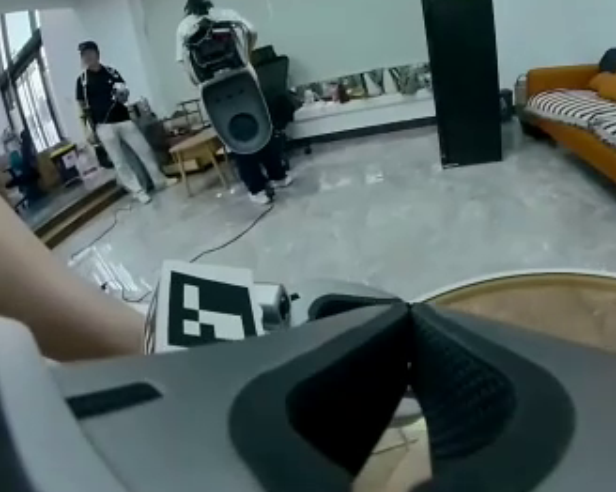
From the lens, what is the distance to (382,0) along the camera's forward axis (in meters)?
2.018

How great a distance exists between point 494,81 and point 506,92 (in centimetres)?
103.2

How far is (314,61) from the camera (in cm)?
261.9

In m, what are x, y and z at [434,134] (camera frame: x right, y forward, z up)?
(1.094, 2.205, 0.976)

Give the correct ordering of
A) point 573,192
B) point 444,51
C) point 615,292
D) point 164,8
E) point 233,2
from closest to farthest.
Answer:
point 615,292 → point 573,192 → point 444,51 → point 233,2 → point 164,8

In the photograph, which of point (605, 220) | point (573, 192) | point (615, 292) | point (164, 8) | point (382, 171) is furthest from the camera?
point (164, 8)

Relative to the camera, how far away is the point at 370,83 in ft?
8.154

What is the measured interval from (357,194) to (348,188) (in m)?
0.121

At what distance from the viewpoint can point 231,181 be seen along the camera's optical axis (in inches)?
109.26

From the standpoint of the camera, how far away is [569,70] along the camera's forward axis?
1066mm

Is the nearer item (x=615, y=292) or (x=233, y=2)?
(x=615, y=292)

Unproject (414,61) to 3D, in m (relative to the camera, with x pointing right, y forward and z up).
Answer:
(0.955, 2.258, 1.811)

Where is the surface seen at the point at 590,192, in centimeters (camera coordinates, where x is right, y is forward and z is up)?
(134.4, 91.7, 17.9)

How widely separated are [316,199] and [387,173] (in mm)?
523

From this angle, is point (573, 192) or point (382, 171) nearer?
point (573, 192)

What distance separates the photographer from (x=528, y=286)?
0.338 meters

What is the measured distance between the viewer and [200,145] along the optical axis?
240.1 centimetres

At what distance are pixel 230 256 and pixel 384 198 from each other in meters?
0.936

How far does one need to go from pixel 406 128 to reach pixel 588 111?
189.3 centimetres

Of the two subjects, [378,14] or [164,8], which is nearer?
[378,14]

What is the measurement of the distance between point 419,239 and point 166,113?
12.626 feet

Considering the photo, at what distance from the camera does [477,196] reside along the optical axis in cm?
128.9

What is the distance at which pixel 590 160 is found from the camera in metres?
0.824
